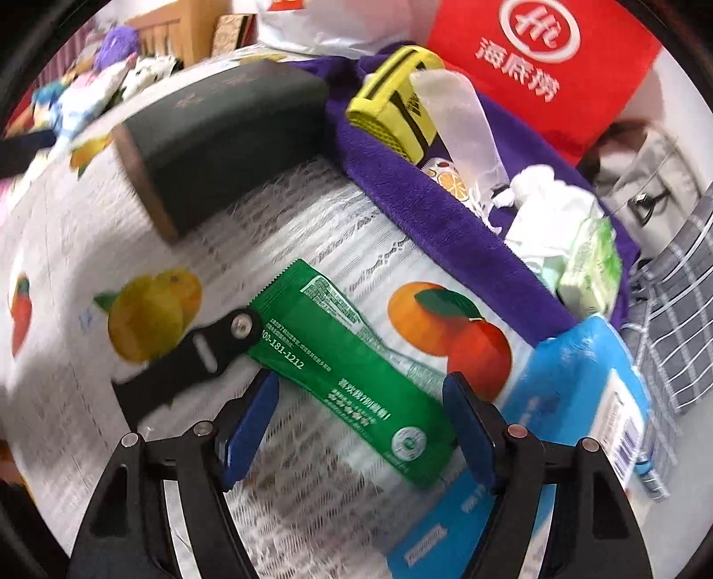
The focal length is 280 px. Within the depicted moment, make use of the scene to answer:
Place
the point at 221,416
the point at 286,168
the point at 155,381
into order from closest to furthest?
the point at 221,416
the point at 155,381
the point at 286,168

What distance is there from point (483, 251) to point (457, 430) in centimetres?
9.0

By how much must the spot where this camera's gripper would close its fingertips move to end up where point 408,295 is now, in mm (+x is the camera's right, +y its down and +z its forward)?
(24, -40, 18)

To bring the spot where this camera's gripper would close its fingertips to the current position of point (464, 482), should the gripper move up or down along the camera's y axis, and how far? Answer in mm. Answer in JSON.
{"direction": "down", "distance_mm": 51}

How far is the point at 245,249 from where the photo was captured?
0.140 m

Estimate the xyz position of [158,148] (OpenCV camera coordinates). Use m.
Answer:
(-0.091, -0.069, 0.083)

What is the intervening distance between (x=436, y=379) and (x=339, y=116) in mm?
163

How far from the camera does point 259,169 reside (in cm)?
14.1

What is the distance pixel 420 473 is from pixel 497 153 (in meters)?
0.229

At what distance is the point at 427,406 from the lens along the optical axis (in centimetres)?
12.8

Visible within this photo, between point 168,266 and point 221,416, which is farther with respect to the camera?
point 168,266

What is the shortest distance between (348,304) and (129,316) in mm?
124

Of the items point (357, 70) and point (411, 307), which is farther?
point (357, 70)

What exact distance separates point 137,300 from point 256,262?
0.246 feet

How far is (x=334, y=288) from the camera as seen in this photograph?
0.141m

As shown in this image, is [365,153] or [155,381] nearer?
[155,381]

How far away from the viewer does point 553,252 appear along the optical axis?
0.140 meters

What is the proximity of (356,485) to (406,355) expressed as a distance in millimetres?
69

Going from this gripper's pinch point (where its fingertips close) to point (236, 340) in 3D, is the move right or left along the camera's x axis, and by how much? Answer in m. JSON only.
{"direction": "left", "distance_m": 0.061}

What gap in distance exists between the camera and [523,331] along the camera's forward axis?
0.147 meters

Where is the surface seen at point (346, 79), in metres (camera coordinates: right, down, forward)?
(-0.014, -0.205, 0.190)

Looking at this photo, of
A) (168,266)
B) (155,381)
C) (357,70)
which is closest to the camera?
(155,381)

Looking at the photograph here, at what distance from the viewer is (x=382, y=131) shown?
14.3 centimetres

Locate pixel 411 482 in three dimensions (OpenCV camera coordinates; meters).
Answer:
(0.024, 0.087, 0.112)

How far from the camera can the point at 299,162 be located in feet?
0.532

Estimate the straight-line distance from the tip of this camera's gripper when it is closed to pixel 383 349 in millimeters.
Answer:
17

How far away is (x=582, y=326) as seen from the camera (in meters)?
0.107
